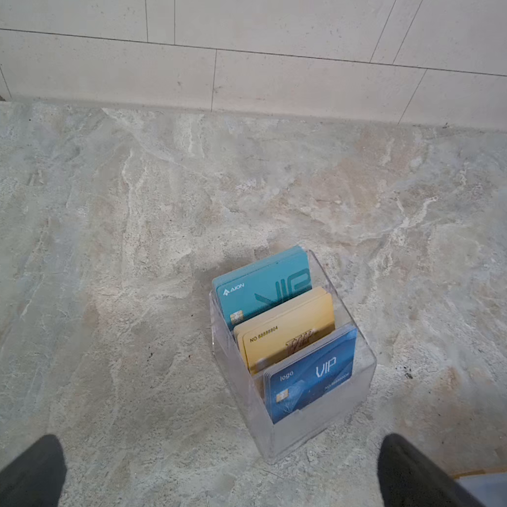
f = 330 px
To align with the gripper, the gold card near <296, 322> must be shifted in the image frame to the left.
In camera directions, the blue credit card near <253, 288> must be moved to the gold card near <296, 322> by 34 mm right, 26 mm down and 1 mm back.
